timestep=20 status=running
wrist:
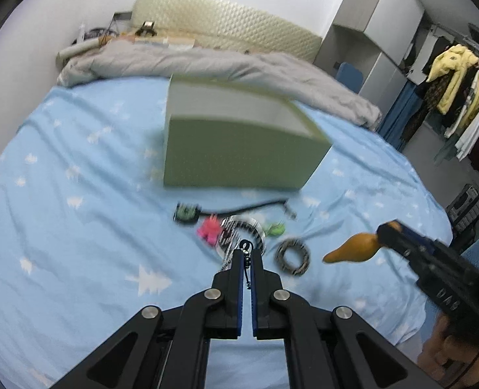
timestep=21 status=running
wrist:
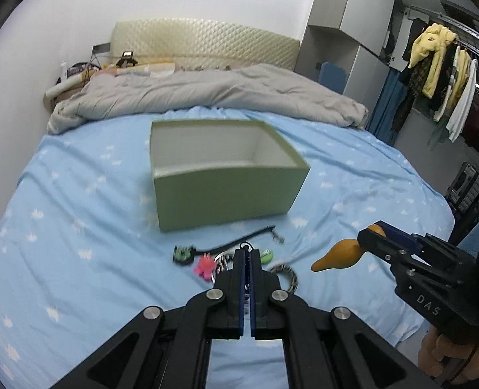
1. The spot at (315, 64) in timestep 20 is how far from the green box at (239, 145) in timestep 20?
roughly 2082 millimeters
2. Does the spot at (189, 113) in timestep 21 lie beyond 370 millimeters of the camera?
yes
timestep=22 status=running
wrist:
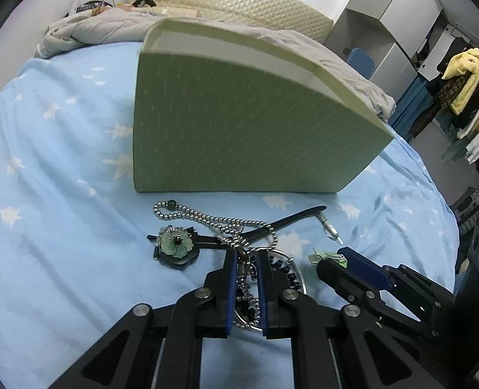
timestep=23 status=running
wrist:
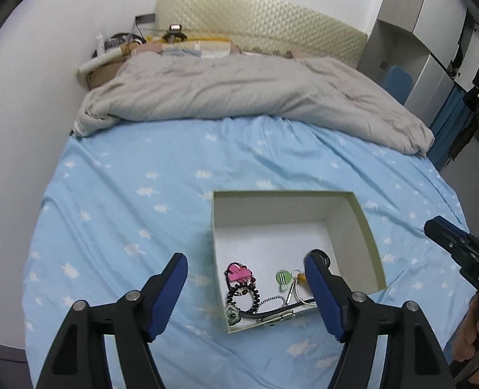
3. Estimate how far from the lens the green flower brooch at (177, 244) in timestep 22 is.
roughly 122 millimeters
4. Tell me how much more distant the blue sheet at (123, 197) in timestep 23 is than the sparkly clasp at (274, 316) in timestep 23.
roughly 168 millimeters
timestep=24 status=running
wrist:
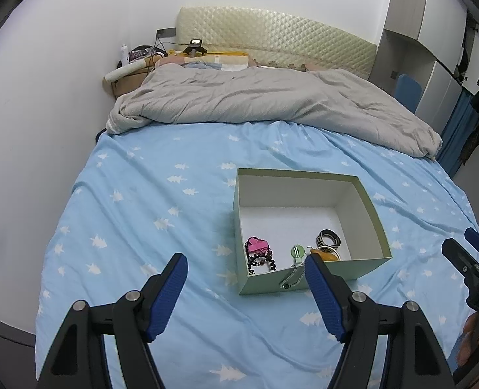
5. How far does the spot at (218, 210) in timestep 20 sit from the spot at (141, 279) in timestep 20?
roughly 133 millimeters
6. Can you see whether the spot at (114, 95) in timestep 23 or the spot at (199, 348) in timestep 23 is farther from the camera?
the spot at (114, 95) in timestep 23
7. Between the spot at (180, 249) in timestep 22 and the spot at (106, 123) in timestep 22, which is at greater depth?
the spot at (106, 123) in timestep 22
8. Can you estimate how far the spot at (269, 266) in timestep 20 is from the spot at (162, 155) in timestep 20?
roughly 232 millimeters
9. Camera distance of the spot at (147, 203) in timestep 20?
roughly 234 millimeters
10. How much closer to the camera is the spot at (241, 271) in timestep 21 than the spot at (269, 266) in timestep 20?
129 millimeters
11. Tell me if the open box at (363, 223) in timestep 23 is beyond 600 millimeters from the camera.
no
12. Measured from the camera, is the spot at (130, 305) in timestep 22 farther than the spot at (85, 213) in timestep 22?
no
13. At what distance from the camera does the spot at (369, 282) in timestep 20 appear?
roughly 240 millimeters
